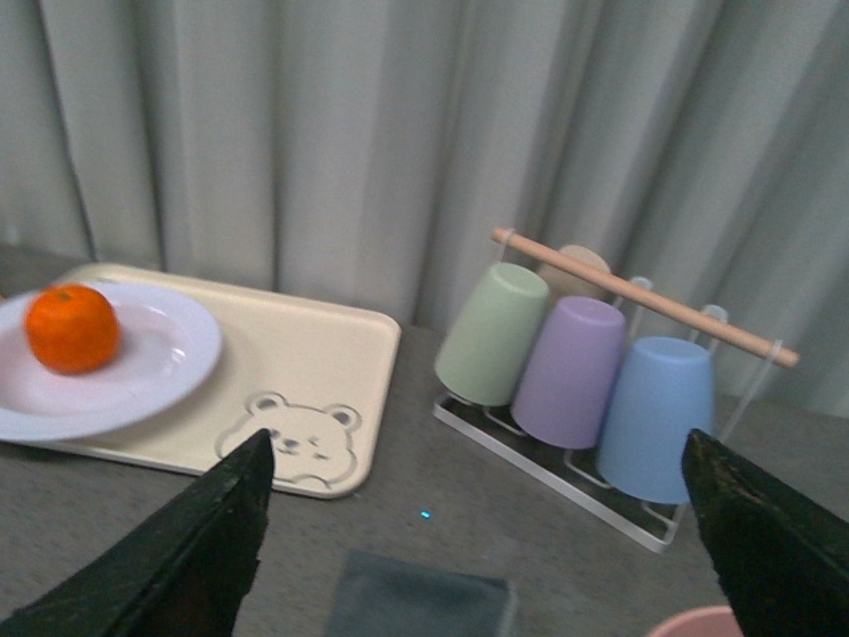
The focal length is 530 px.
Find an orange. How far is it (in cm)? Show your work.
Pixel: (73, 329)
Endpoints: (55, 287), (87, 371)
Apparent size = sqrt((87 - 55)**2 + (371 - 287)**2) = 90 px
Actual size ~ 7.8 cm
Distance = focal length * actual size / apparent size = 530 * 7.8 / 90 = 45.9 cm
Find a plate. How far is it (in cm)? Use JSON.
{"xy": [153, 353], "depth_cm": 52.7}
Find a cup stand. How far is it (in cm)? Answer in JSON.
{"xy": [564, 482], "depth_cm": 45.3}
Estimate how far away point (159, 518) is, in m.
0.07
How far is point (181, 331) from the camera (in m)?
0.54
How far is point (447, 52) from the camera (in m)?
0.51
